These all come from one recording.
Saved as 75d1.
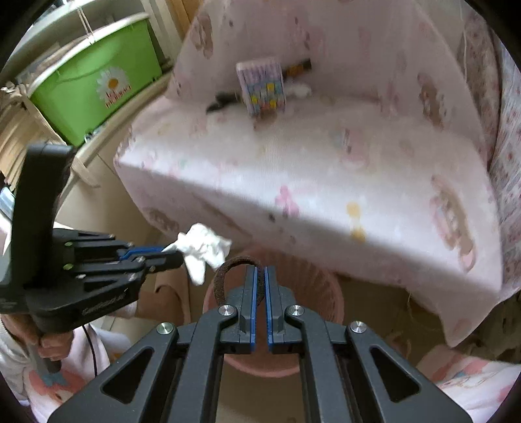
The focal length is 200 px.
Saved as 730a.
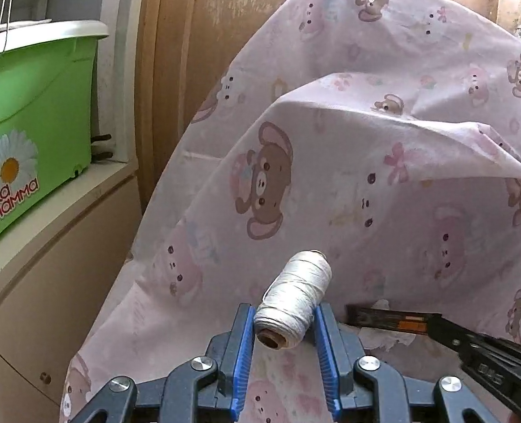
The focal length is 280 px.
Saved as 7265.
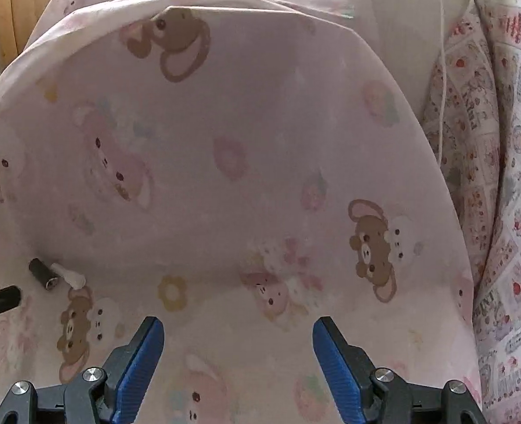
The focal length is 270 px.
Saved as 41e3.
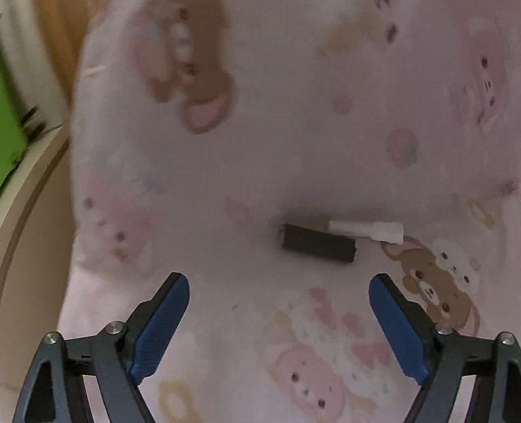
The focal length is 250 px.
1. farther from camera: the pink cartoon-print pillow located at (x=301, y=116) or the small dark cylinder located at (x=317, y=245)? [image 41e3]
That's the small dark cylinder.
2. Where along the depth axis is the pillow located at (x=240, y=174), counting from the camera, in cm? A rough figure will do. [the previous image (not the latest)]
That's 17 cm.
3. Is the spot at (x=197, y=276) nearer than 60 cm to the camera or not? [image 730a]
Yes.
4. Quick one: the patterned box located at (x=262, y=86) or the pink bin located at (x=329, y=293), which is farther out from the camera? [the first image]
That's the pink bin.
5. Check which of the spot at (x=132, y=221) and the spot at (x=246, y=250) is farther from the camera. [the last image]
The spot at (x=246, y=250) is the farther one.
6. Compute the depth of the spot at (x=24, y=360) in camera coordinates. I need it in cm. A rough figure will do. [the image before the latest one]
That's 13 cm.
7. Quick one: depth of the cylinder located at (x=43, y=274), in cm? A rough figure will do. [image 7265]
I'd say 20 cm.
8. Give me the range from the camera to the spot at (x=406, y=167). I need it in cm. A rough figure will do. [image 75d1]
16 cm.
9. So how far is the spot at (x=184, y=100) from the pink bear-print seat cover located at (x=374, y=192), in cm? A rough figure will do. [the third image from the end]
I get 56 cm.
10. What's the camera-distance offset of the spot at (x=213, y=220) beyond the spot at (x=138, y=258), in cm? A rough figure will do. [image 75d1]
The spot at (x=213, y=220) sits 13 cm further back.
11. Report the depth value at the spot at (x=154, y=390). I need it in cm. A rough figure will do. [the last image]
I'd estimate 11 cm.
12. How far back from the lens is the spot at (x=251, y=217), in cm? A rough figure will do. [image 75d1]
Roughly 19 cm from the viewpoint.
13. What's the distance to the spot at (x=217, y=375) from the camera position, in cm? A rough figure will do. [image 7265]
That's 15 cm.
